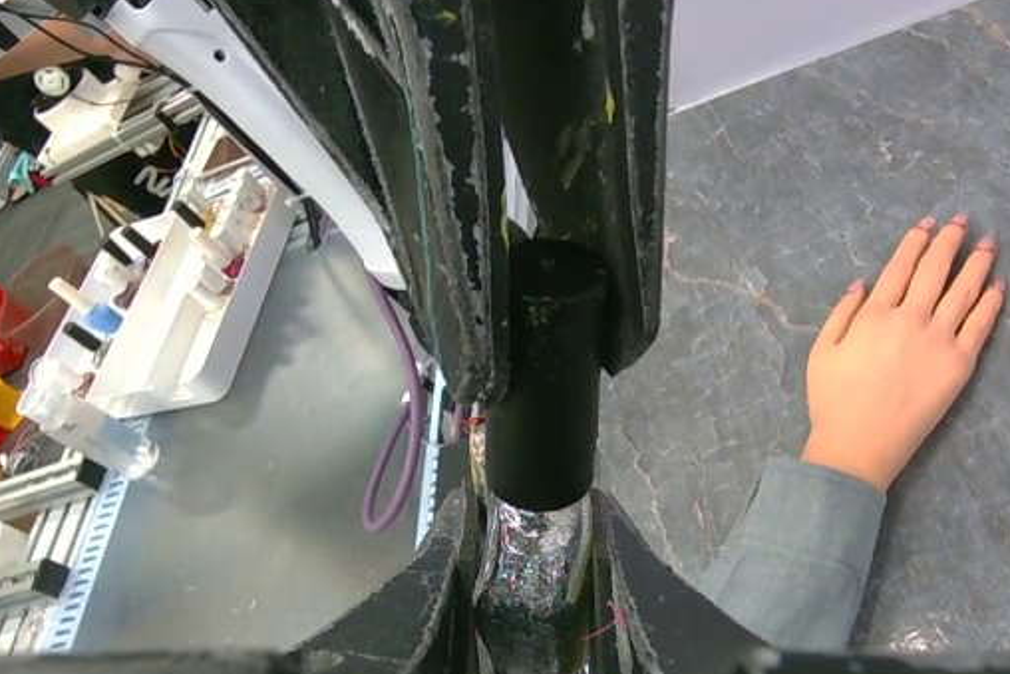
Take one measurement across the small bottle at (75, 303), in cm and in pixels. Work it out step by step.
Real size ≈ 7.9 cm
Edges: (50, 289), (118, 327)
Size in the image = √((118 − 50)² + (327 − 289)²) = 78 px
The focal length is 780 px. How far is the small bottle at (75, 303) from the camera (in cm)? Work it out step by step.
Distance = focal length × real size ÷ size in the image = 780 × 7.9 ÷ 78 = 79.0 cm
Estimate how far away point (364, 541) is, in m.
0.567
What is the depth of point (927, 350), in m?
0.426
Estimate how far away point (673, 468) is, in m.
0.491
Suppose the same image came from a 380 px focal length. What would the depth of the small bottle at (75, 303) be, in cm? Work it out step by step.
Distance = focal length × real size ÷ size in the image = 380 × 7.9 ÷ 78 = 38.5 cm
